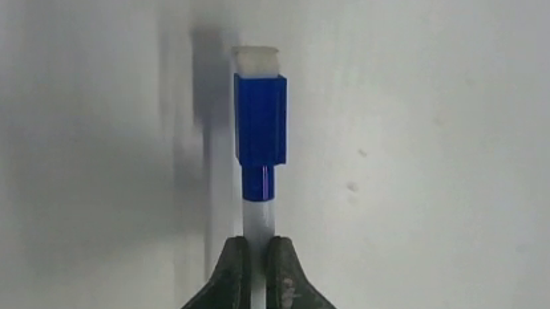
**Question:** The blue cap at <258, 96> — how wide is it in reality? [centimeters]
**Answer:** The blue cap at <258, 96>: about 1.2 cm.

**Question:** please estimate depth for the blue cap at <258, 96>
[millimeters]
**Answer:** I'd estimate 125 mm.

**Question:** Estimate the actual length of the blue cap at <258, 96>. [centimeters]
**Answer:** I make the blue cap at <258, 96> about 3.2 cm.

